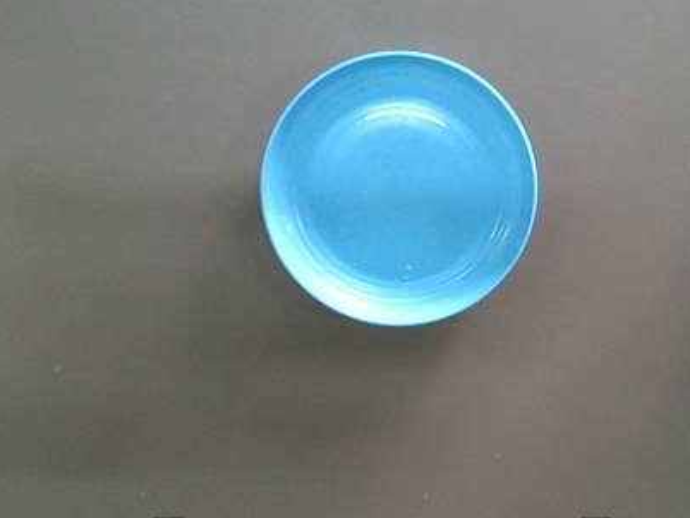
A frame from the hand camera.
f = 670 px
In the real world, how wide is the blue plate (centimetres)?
19.8
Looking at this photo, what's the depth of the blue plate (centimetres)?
49.3
